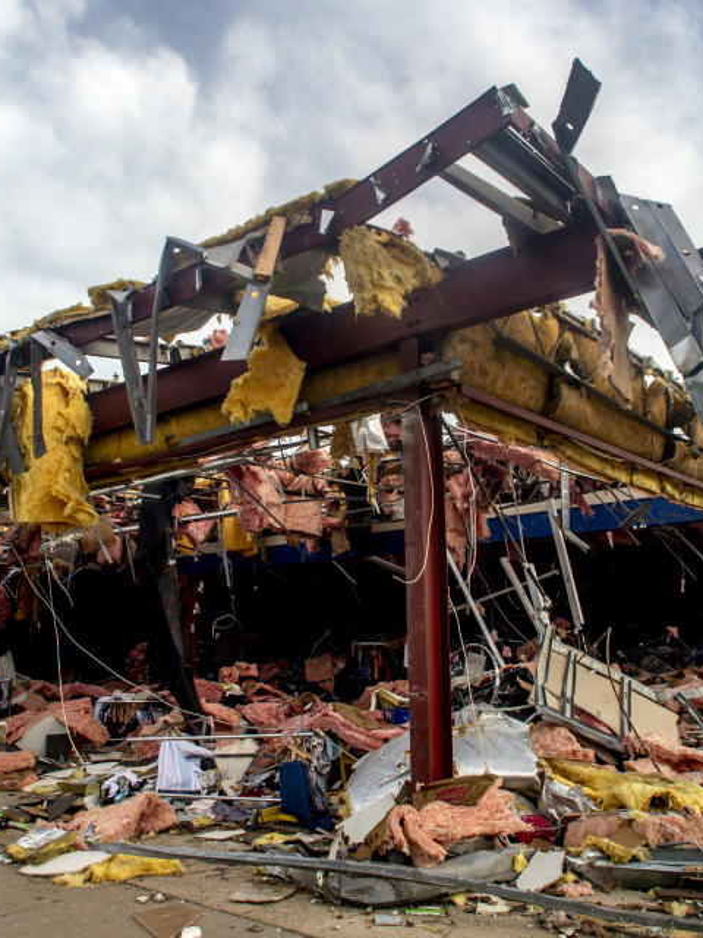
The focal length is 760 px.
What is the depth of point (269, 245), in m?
4.305
